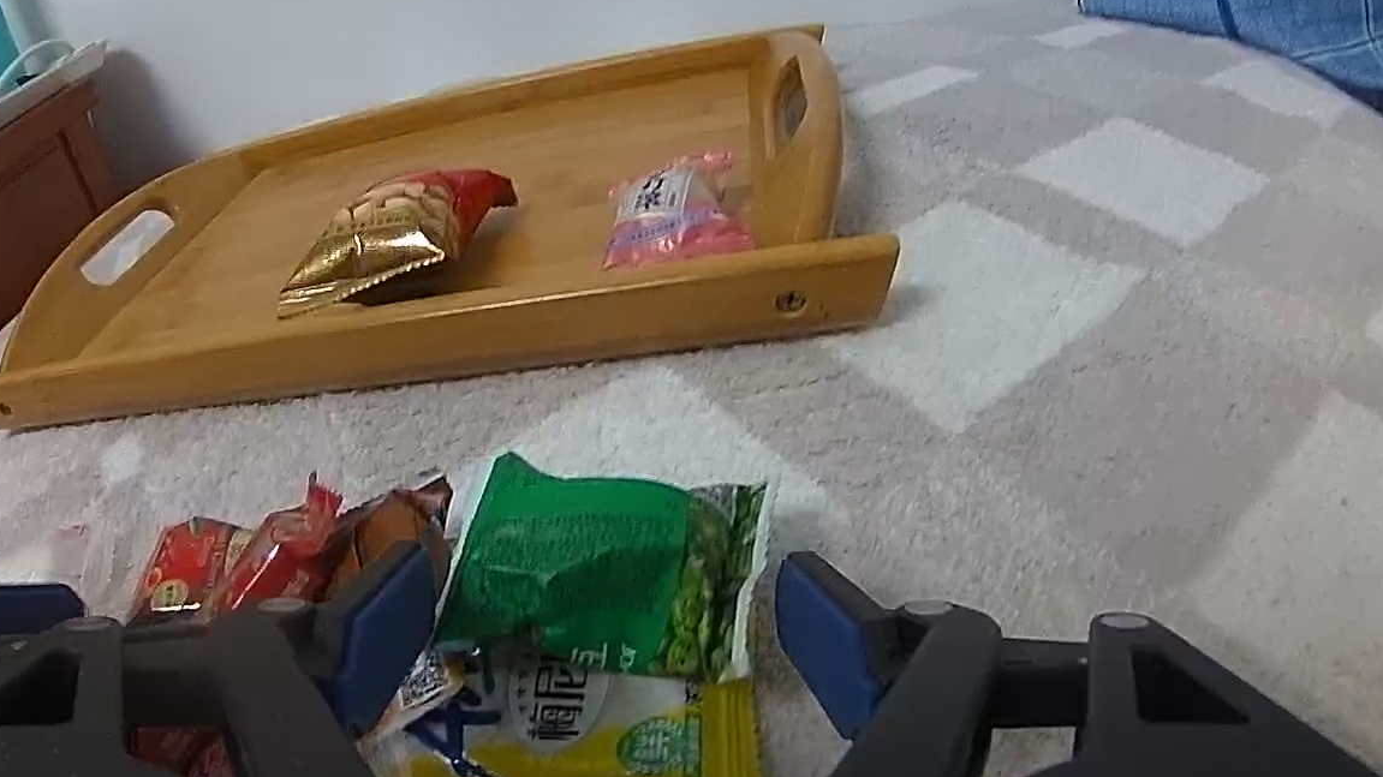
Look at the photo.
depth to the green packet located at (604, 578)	15.6cm
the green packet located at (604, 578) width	3.6cm
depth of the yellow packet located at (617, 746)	14.9cm
